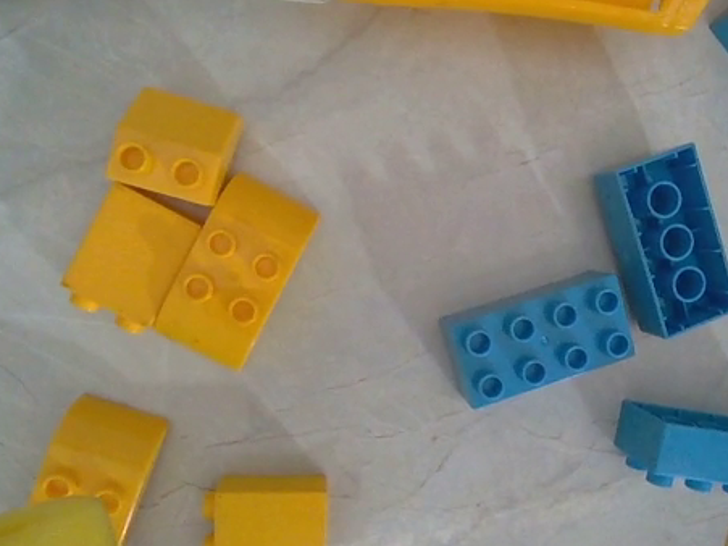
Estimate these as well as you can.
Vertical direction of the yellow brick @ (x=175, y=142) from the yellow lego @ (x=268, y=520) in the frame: up
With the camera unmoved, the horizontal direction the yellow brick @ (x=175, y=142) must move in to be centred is right.
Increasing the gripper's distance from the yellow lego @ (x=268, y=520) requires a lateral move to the right.
